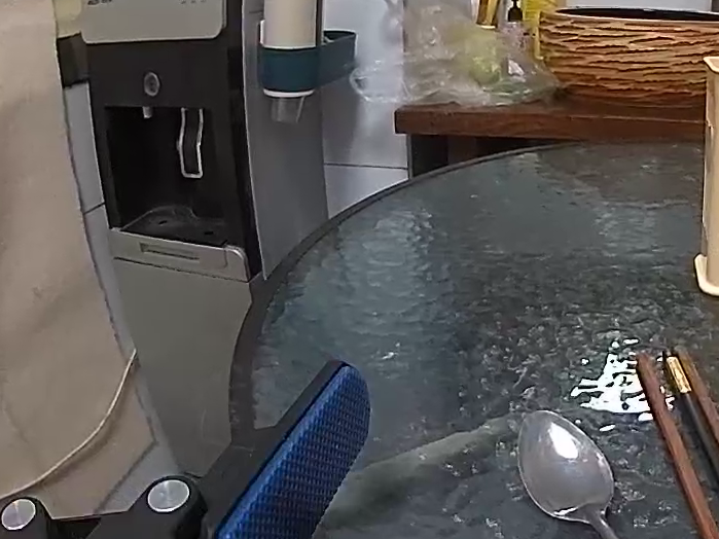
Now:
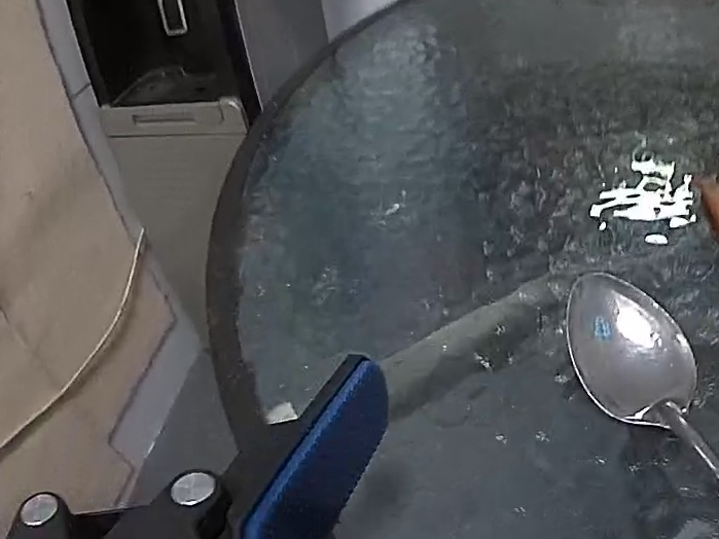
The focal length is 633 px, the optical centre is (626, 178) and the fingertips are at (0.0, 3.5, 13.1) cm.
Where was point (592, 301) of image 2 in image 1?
[538, 429]
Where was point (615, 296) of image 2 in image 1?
[555, 428]
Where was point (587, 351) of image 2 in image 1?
[532, 465]
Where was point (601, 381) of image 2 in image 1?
[540, 486]
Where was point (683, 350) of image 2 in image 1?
[605, 469]
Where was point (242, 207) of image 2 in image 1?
[260, 337]
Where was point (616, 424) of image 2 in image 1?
[549, 519]
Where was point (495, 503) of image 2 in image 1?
out of view
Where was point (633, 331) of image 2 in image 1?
[567, 452]
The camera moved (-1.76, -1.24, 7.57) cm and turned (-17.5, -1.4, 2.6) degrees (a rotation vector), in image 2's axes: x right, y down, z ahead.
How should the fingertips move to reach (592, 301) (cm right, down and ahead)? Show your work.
Same point in image 1: (538, 429)
Lens distortion: too large to triangulate
Estimated depth ≈ 20.1 cm
Right of the camera = (x − centre x) × depth / focal length = (592 − 626) × 20.1 / 633 = -1.1 cm
Down from the camera = (y − centre y) × depth / focal length = (301 − 178) × 20.1 / 633 = 3.9 cm
From the fingertips = (right, down, depth) − fingertips = (-1.1, 3.9, 20.1) − (0.0, 3.5, 13.1) = (-1.1, 0.4, 7.0) cm
Between the fingers? no
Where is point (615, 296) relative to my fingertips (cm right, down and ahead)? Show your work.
Same point in image 1: (555, 428)
Lens distortion: too large to triangulate
Estimated depth ≈ 20.0 cm
Right of the camera = (x − centre x) × depth / focal length = (615 − 626) × 20.0 / 633 = -0.3 cm
Down from the camera = (y − centre y) × depth / focal length = (296 − 178) × 20.0 / 633 = 3.7 cm
From the fingertips = (right, down, depth) − fingertips = (-0.3, 3.7, 20.0) − (0.0, 3.5, 13.1) = (-0.3, 0.2, 6.9) cm
Between the fingers? no
